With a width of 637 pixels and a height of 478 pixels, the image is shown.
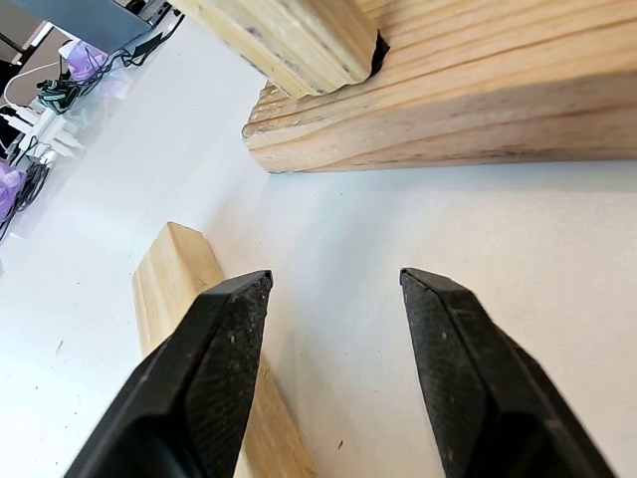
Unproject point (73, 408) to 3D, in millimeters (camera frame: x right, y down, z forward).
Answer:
(-148, 88, 175)

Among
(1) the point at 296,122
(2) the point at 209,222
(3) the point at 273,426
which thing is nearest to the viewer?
(3) the point at 273,426

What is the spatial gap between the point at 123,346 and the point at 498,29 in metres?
0.225

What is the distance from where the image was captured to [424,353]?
81 millimetres

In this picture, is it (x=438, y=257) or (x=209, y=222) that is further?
(x=209, y=222)

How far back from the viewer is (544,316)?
80 millimetres

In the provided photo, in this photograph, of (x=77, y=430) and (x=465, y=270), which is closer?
(x=465, y=270)

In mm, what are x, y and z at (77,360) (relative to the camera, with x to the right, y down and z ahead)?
(-163, 67, 197)

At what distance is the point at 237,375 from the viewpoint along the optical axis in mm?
72

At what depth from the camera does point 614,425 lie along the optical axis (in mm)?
64

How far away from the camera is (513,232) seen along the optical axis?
93 millimetres

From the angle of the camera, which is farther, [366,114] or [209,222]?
[209,222]

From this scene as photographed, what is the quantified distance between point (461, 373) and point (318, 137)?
109 millimetres

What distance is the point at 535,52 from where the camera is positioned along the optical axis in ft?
0.261

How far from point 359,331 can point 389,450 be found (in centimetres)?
3.6

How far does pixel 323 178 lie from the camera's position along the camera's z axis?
15.1 cm

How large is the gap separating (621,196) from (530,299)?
0.037 m

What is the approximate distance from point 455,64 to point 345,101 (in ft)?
0.133

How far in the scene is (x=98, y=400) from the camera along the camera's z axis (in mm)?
165

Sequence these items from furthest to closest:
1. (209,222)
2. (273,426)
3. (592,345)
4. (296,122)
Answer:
(209,222)
(296,122)
(273,426)
(592,345)

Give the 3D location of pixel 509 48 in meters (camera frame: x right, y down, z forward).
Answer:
(0.052, -0.059, 0.085)

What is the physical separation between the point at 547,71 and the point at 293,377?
4.72 inches

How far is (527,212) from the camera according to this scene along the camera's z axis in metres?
0.093
